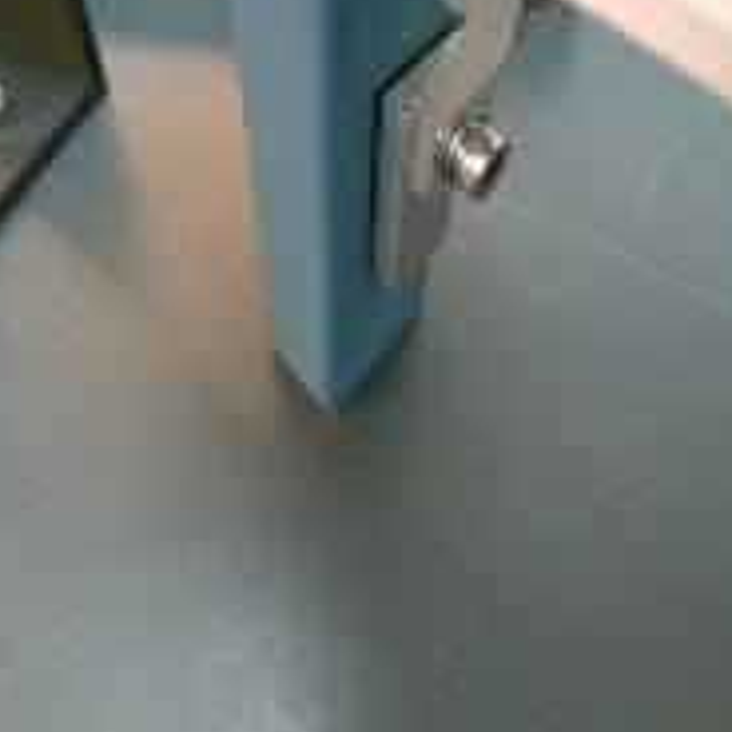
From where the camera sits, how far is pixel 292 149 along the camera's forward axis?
0.387 feet

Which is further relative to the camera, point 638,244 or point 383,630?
point 638,244

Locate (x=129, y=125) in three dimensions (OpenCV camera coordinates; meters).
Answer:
(-0.083, -0.063, 0.209)

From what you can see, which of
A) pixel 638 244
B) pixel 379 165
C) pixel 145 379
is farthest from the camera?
pixel 638 244

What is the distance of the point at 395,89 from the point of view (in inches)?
4.54

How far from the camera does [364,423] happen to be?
16.7 cm

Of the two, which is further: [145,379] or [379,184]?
[145,379]

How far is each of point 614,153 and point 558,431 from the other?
0.279ft

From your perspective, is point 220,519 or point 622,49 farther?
point 622,49

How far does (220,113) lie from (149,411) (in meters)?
0.090

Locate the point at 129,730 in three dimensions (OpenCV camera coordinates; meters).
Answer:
(-0.052, 0.060, 0.136)

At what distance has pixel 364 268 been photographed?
14.5 centimetres

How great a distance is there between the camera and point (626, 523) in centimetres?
15.9

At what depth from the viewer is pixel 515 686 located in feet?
0.470

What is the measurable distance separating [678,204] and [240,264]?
0.139 m

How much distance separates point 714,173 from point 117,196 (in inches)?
7.71

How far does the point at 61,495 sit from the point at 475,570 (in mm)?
105

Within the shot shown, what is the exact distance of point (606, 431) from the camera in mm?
169

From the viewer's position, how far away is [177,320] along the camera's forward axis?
178 millimetres

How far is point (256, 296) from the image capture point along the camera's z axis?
0.597ft

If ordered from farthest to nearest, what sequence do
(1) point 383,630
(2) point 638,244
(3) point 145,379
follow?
1. (2) point 638,244
2. (3) point 145,379
3. (1) point 383,630

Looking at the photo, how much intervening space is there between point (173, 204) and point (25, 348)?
55mm

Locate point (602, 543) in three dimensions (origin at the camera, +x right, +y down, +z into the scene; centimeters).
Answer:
(5.8, 3.2, 15.7)
